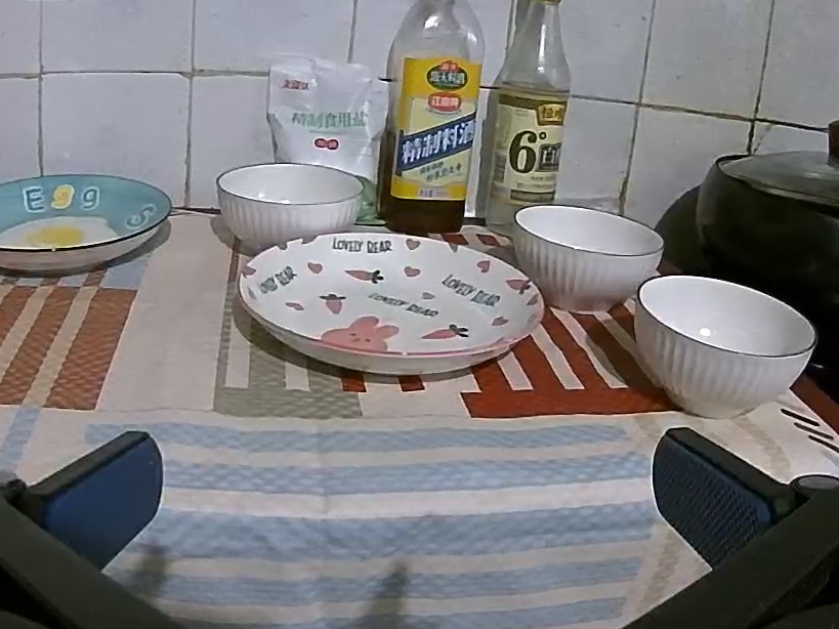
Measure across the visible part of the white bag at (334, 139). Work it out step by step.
Actual size ≈ 9.9 cm
Endpoints: (273, 134), (378, 143)
Size in pixels = √((378 − 273)² + (143 − 134)²) = 105 px
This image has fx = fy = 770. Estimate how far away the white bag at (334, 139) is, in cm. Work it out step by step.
Depth = focal length × actual size ÷ size in pixels = 770 × 9.9 ÷ 105 = 72.6 cm
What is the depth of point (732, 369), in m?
0.40
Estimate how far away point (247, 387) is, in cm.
42.8
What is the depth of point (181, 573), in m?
0.33
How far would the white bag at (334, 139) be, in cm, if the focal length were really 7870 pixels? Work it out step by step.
Depth = focal length × actual size ÷ size in pixels = 7870 × 9.9 ÷ 105 = 742.0 cm
